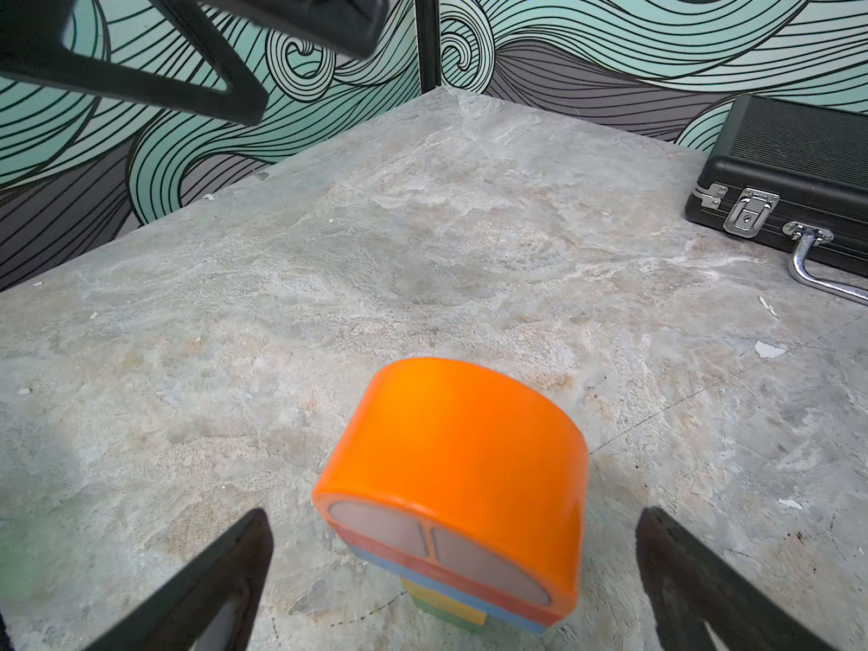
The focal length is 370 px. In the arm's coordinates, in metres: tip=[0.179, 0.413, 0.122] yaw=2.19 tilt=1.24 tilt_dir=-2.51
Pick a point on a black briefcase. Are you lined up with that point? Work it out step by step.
Black briefcase: pixel (838, 186)
Going straight down, the gripper lands at: (450, 530)
Error right in the image ≈ 0.319 m
Error up in the image ≈ 0.260 m
Image right, in the arm's axes = (cos(yaw), sin(yaw)) = (cos(2.19), sin(2.19)) = (-0.580, 0.814)
Image up, in the arm's axes = (-sin(yaw), cos(yaw)) = (-0.814, -0.580)
Move = error right * image right + error up * image up = 0.319 * (-0.580, 0.814) + 0.260 * (-0.814, -0.580) = (-0.397, 0.109) m
Goal = tip + move = (0.179, 0.413) + (-0.397, 0.109) = (-0.218, 0.522) m
Length of the move = sqrt((-0.397)^2 + 0.109^2) = 0.412 m
Lined up (within 0.02 m)? 0.412 >= 0.02, so no
